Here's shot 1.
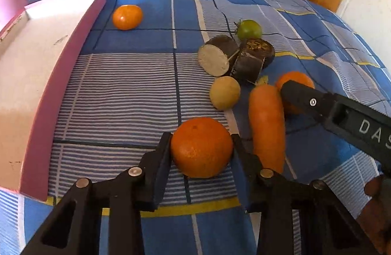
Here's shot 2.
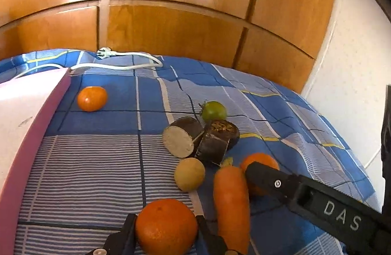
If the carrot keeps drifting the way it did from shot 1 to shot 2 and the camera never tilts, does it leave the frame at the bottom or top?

bottom

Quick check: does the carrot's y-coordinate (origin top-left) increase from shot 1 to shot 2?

yes

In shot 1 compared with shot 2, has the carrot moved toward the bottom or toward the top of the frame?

toward the top

